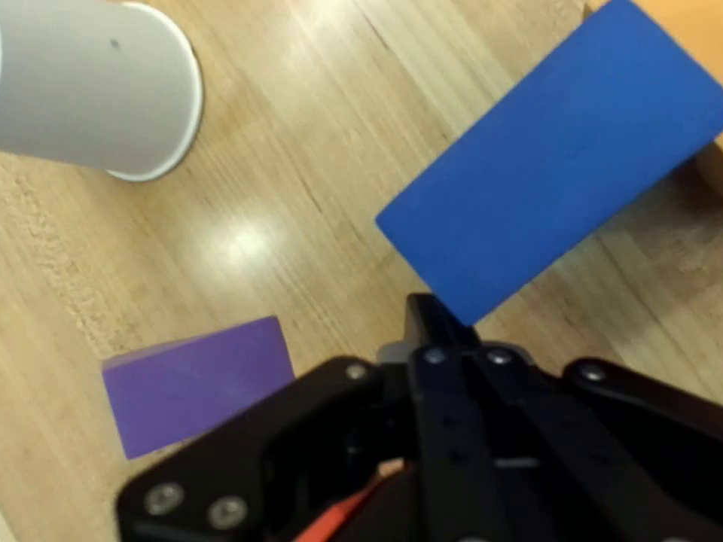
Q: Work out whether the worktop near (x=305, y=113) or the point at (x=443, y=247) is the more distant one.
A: The worktop near (x=305, y=113)
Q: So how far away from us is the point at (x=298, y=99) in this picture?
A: 23.0 cm
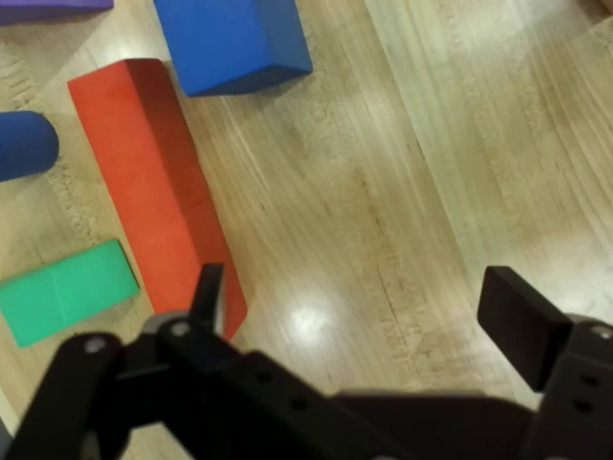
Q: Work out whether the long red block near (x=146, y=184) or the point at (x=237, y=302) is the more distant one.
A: The point at (x=237, y=302)
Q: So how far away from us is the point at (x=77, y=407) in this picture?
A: 8.3 cm
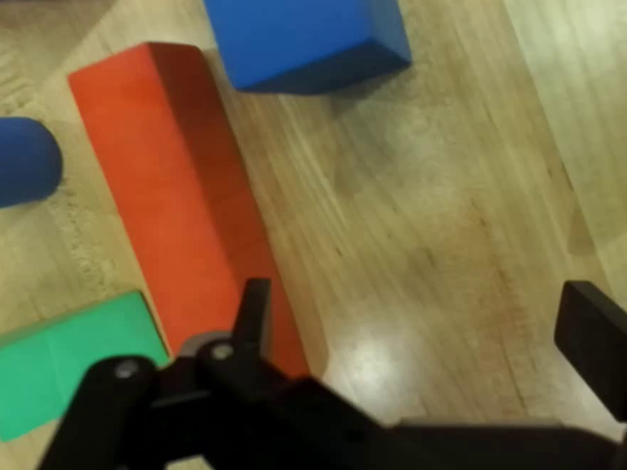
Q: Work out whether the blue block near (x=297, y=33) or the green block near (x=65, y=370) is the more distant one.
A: The green block
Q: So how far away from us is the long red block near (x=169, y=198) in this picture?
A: 18.8 cm
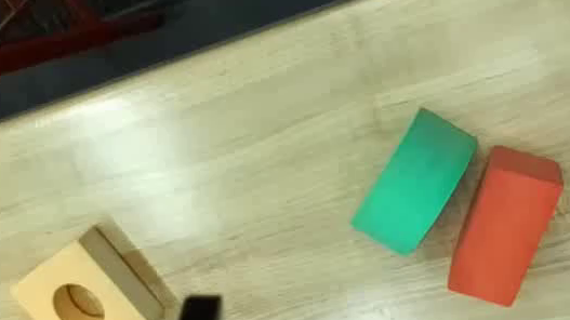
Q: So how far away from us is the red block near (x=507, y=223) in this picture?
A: 41.0 cm
